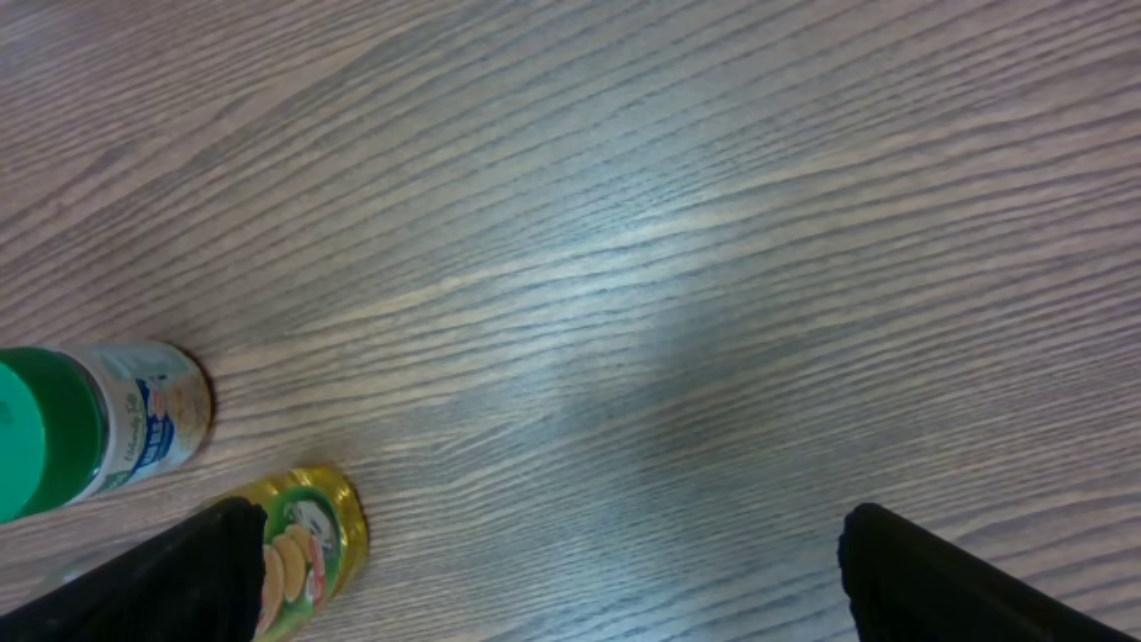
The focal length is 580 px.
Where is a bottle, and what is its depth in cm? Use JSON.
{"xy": [104, 403], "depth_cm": 22.9}
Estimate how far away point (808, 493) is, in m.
0.251
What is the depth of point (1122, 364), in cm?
23.3
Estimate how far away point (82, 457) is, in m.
0.220
